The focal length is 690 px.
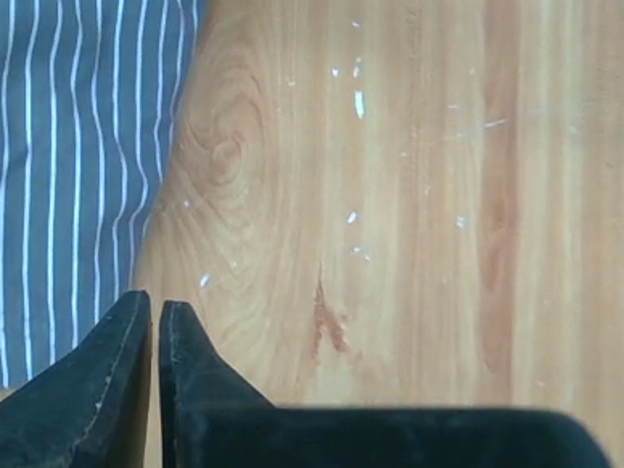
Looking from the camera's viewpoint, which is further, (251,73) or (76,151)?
(251,73)

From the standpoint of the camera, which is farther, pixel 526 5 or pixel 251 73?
pixel 526 5

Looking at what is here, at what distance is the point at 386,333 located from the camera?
241 millimetres

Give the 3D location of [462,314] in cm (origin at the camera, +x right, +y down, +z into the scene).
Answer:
(5.0, 2.8, 25.2)

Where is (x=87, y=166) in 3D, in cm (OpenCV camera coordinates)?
(-6.0, -1.8, 17.8)

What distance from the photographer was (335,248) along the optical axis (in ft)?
0.769

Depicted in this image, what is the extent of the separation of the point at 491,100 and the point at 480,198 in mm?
35

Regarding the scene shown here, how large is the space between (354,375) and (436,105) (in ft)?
0.317

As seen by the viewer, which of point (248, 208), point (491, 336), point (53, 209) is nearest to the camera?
point (53, 209)

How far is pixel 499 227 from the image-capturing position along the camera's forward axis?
0.845 ft

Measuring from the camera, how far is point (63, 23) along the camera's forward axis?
6.75 inches

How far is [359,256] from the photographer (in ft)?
0.779

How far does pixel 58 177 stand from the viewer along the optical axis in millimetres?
174

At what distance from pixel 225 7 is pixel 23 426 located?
0.175 meters

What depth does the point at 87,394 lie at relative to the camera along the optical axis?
8.8cm

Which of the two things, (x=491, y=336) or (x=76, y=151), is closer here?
(x=76, y=151)

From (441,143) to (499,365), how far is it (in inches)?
3.15

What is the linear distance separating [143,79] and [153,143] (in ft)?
0.060

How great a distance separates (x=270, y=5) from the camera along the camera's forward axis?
227mm

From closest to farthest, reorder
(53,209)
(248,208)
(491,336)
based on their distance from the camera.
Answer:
(53,209) → (248,208) → (491,336)

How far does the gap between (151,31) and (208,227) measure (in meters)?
0.063

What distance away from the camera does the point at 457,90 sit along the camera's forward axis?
25.2 cm

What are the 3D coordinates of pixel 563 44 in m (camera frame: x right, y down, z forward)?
(0.089, -0.069, 0.269)
